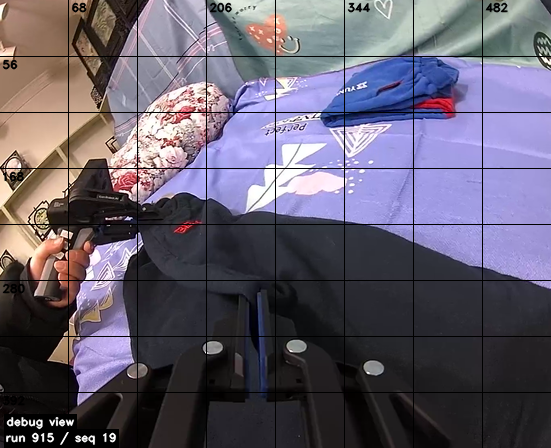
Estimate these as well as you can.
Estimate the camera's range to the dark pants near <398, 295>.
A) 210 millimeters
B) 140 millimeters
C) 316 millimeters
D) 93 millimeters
B)
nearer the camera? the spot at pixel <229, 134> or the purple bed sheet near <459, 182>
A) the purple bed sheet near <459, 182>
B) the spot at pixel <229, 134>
A)
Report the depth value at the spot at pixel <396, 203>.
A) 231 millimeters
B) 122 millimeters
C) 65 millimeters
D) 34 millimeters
A)
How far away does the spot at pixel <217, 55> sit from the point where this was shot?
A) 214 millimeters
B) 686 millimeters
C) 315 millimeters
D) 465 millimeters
B)
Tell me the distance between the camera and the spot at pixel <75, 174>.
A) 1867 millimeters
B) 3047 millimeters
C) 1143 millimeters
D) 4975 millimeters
A)
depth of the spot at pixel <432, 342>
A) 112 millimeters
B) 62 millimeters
A)
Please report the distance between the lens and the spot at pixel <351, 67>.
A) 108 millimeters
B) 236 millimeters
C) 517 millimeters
C)
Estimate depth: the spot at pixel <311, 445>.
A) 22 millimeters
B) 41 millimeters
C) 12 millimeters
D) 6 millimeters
B)
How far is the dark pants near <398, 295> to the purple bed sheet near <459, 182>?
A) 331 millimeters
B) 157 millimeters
B)
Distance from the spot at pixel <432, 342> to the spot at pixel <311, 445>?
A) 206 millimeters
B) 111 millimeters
B)
